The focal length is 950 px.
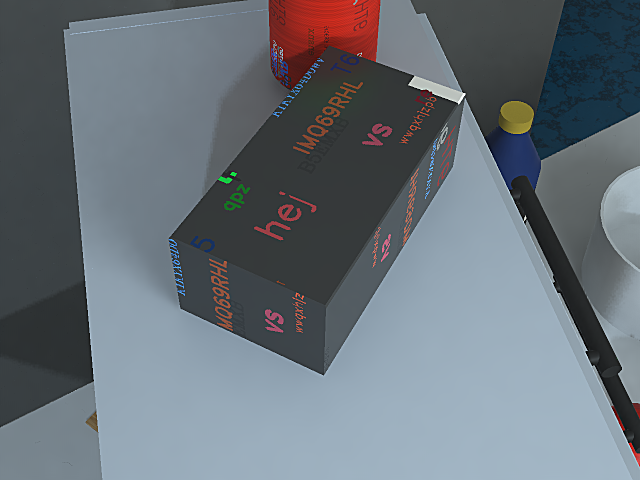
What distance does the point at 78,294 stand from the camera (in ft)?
4.058

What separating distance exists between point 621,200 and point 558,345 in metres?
0.622

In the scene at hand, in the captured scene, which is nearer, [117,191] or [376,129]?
[376,129]

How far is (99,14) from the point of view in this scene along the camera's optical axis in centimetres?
96.0

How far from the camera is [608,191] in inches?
37.71

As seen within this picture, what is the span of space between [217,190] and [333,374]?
0.096 m

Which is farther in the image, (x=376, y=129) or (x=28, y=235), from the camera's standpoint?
(x=28, y=235)

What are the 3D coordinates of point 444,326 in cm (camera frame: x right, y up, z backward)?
(5.7, -4.0, -43.6)

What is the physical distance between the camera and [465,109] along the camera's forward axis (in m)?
0.548

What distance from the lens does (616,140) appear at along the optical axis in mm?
1140

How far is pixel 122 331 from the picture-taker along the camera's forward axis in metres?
0.432

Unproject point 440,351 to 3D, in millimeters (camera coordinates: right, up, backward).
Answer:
(54, -50, -427)

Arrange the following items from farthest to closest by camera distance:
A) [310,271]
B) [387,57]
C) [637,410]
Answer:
[637,410] > [387,57] > [310,271]

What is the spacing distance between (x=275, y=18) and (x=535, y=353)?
8.61 inches

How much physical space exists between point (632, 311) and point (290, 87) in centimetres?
54.3

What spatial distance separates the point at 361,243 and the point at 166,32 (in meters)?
0.237

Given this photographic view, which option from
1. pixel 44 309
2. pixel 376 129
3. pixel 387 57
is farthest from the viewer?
pixel 44 309

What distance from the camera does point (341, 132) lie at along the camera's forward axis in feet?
1.446

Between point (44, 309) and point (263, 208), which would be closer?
point (263, 208)

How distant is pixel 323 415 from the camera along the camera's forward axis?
40.6 centimetres

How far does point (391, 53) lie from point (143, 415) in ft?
0.875

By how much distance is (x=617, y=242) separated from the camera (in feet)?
3.392

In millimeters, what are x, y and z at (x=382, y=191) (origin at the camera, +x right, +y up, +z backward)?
(27, 21, -418)
